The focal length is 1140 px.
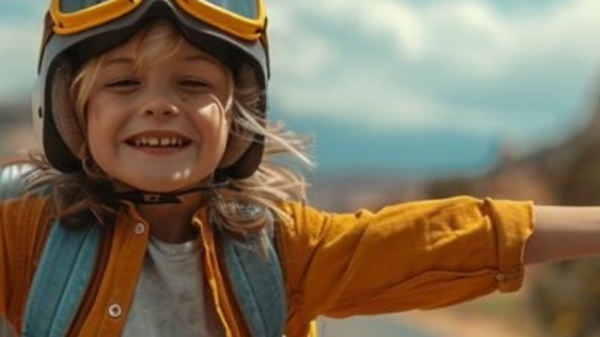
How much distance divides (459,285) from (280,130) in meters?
0.69

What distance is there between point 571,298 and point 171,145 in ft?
65.6

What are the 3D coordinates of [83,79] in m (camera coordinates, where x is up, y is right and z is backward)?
(0.23, -0.56, -2.93)

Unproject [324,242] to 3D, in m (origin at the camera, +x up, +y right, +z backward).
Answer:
(-0.20, 0.06, -3.03)

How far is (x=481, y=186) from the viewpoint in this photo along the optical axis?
7686cm

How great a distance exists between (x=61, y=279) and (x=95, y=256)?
11 centimetres

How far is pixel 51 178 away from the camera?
10.1 feet

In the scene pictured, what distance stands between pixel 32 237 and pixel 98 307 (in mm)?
313

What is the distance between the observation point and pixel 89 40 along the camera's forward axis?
288cm

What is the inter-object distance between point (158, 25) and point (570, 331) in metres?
18.5

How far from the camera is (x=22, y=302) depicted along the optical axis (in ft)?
9.61

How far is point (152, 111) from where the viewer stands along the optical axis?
283cm

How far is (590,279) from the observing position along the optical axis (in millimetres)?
20597

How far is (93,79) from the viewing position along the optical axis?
2.88 metres

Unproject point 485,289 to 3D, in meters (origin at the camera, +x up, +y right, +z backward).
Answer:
(-0.31, 0.47, -2.94)

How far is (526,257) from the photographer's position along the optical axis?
2958mm

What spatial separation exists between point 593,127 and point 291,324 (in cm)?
8067

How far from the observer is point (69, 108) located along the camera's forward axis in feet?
9.98
